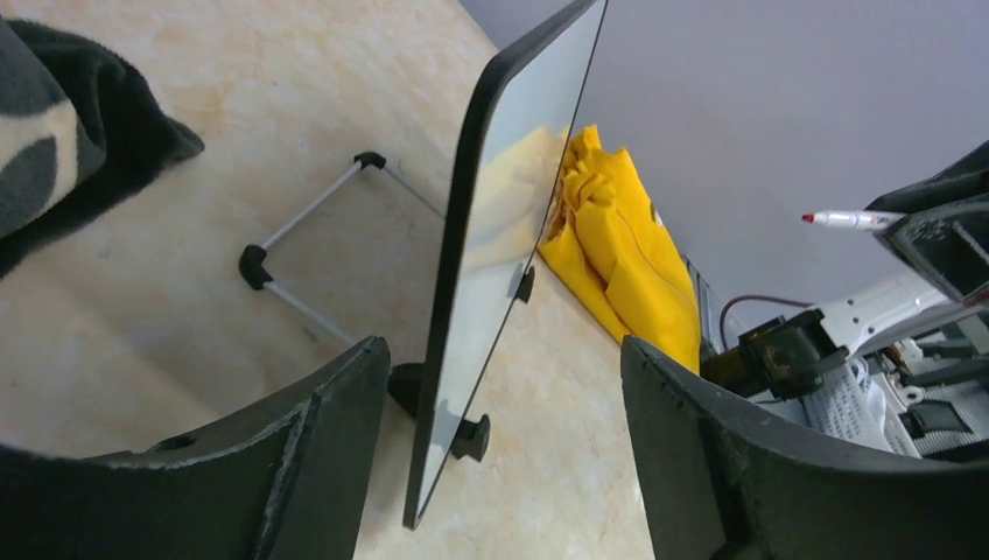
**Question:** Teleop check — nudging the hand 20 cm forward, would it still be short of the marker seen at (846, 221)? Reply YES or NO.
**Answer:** NO

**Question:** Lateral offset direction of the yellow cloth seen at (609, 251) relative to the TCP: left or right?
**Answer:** right

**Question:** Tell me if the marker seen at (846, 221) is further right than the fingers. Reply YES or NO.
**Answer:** YES

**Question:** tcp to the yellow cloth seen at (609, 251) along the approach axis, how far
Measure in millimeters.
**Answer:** 255

